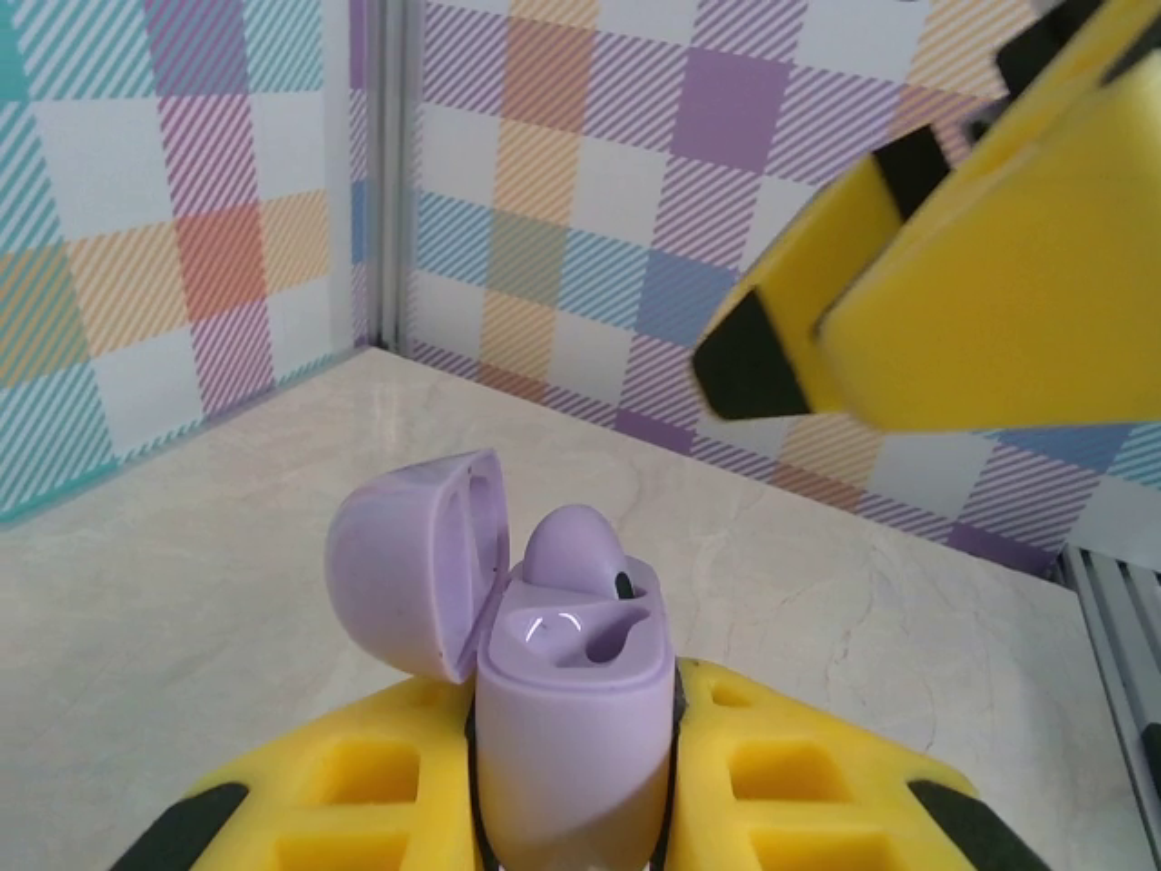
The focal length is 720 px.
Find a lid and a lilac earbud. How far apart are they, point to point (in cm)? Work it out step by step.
Lid: pixel (418, 543), depth ≈ 6.5 cm
Lilac earbud: pixel (574, 552), depth ≈ 8.8 cm
Offset in the image plane ≈ 1.5 cm
Depth offset = 8.8 - 6.5 = 2.3 cm
Total distance = √(offset in the image plane² + depth offset²) = √(1.5² + 2.3²) = 2.7 cm
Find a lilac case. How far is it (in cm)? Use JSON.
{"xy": [550, 744], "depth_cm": 6.3}
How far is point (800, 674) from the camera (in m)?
0.462
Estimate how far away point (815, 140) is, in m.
0.596
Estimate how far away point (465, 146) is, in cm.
72.8
